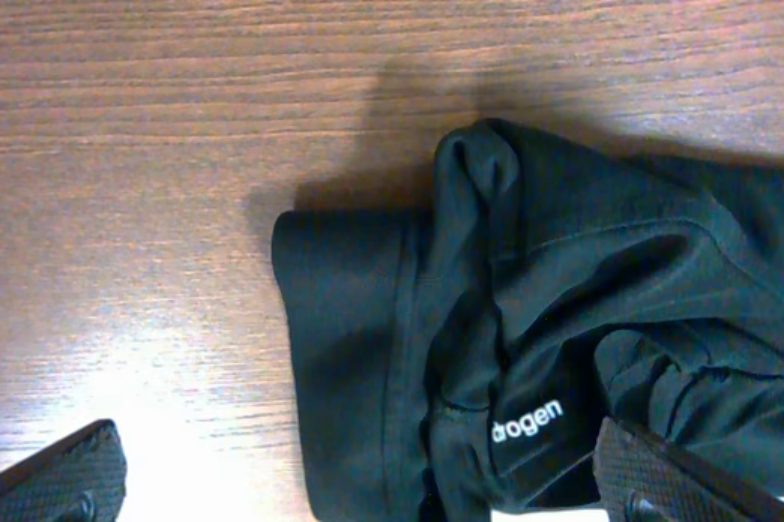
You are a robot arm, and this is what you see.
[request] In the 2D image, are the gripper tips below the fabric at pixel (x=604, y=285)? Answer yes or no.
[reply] Yes.
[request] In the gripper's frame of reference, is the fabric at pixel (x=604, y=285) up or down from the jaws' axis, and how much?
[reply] Down: 2.3 centimeters.
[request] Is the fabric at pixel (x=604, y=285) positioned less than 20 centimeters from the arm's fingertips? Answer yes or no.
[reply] Yes.
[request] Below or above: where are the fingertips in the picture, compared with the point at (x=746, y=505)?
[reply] Above.
